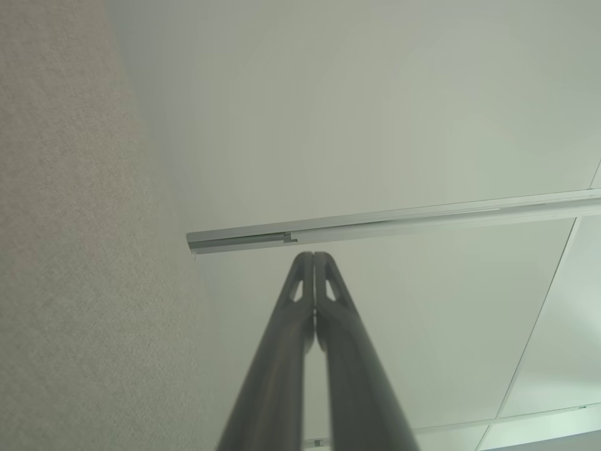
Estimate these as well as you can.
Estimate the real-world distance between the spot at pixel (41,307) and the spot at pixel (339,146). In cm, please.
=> 57.7cm
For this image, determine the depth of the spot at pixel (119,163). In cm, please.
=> 26.1cm
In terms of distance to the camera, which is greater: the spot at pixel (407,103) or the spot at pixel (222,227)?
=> the spot at pixel (222,227)
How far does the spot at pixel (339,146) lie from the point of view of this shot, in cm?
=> 65.3cm
